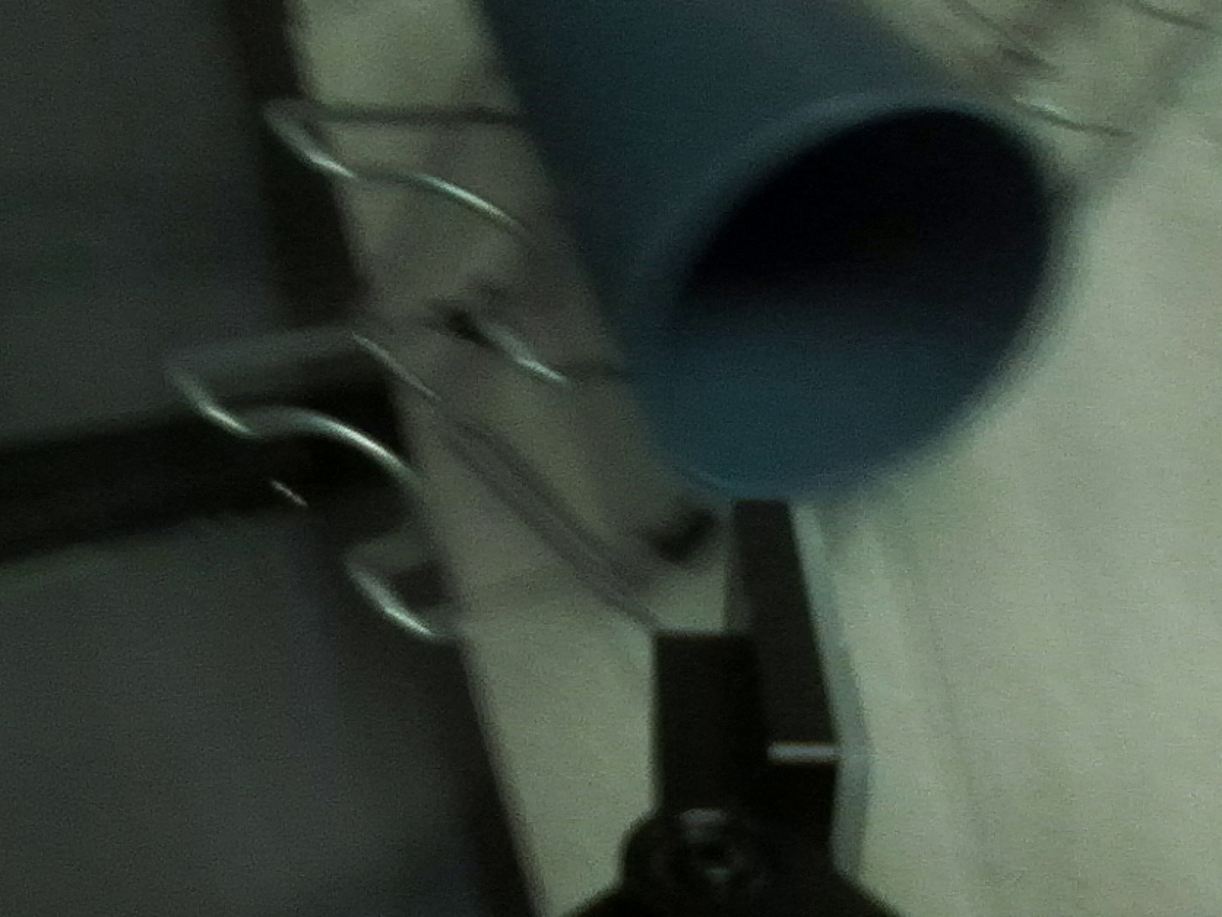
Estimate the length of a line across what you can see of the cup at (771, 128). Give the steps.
Real span: about 7.4 cm
Opposite edges: (565, 218), (934, 59)
Apparent span = sqrt((934 - 565)^2 + (218 - 59)^2) = 402 px
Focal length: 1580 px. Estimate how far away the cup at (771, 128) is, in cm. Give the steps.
Distance from the camera = focal length * real span / apparent span = 1580 * 7.4 / 402 = 29.1 cm
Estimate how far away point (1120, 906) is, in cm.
39.8
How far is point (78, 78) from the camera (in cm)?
49.9
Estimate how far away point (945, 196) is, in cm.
31.5
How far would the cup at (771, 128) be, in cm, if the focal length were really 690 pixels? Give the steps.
Distance from the camera = focal length * real span / apparent span = 690 * 7.4 / 402 = 12.7 cm
